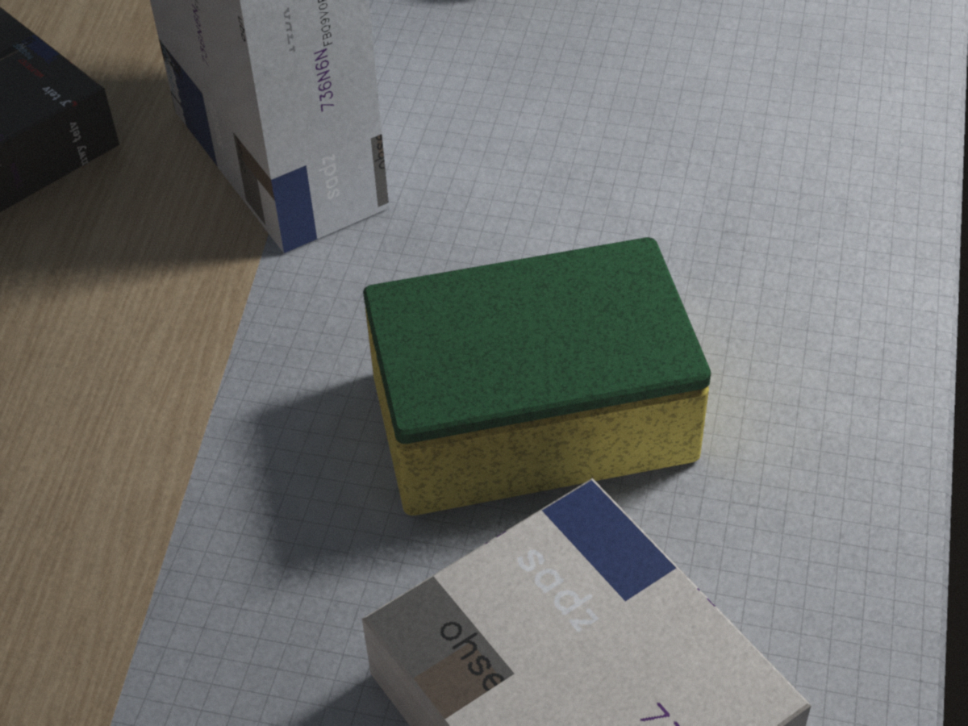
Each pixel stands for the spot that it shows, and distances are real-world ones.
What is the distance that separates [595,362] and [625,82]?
182 mm

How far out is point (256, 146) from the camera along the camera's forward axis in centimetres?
49.6

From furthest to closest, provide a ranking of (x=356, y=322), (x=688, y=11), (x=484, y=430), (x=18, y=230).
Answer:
(x=688, y=11)
(x=18, y=230)
(x=356, y=322)
(x=484, y=430)

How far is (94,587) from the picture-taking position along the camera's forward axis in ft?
1.435

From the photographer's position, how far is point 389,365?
1.430 feet

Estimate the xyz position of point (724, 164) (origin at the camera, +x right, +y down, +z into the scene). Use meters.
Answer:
(0.086, -0.071, 0.549)

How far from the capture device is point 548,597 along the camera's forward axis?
1.302 feet

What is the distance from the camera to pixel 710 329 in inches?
19.56

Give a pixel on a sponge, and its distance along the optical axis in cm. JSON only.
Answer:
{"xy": [536, 374], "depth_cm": 43.2}

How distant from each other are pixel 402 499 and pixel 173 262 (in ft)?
0.440

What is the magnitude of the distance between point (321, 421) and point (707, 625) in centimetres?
14.6

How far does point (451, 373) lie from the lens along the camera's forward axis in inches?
17.06

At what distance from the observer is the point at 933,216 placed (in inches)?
20.82

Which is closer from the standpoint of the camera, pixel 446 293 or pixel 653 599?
pixel 653 599

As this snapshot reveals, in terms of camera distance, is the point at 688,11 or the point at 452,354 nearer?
the point at 452,354

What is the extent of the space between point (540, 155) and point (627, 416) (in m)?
0.151

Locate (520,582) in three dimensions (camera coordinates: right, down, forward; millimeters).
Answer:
(10, 57, 400)

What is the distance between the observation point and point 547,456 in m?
0.442
